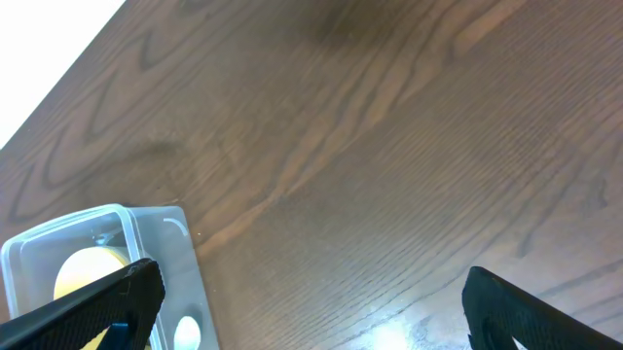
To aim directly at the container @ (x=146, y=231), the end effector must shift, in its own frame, down.
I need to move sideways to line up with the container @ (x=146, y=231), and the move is 16.2 centimetres left.
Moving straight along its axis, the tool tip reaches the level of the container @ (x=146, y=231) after 18.7 centimetres.
